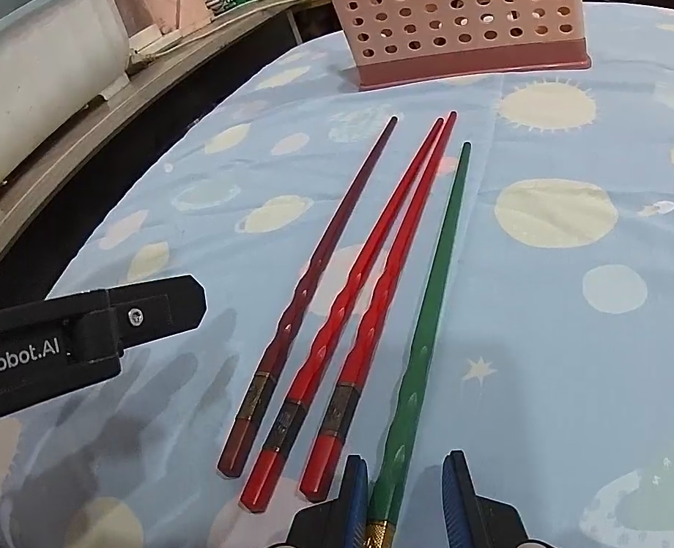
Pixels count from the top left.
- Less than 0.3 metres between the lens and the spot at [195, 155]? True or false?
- False.
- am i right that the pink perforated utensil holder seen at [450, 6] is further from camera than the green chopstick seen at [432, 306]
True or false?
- True.
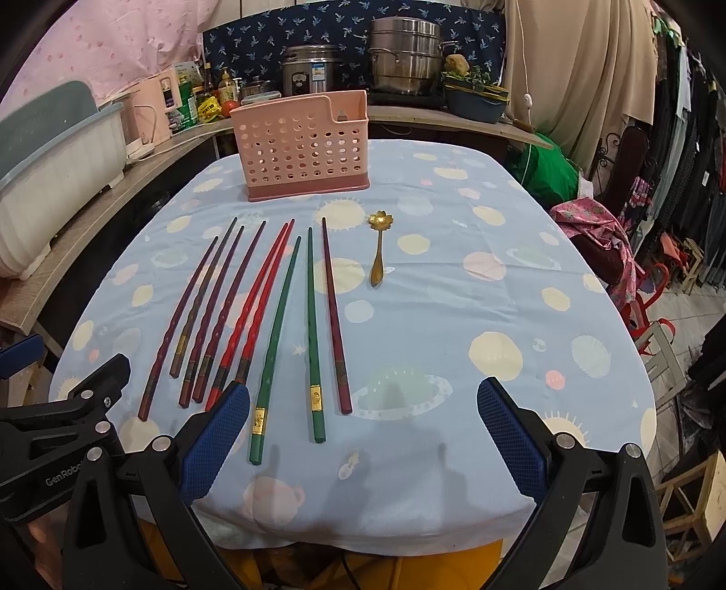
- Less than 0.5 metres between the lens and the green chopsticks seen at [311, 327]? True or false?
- True.
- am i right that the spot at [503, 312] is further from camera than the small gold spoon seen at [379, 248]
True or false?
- False.
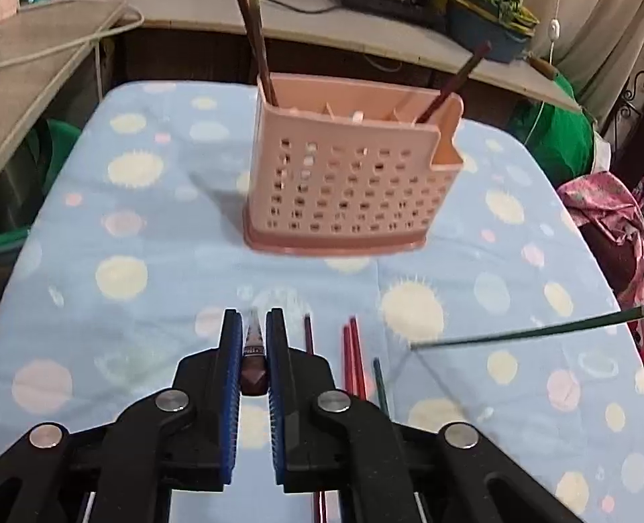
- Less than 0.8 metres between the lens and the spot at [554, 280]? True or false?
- True.
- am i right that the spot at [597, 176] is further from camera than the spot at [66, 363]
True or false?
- True.
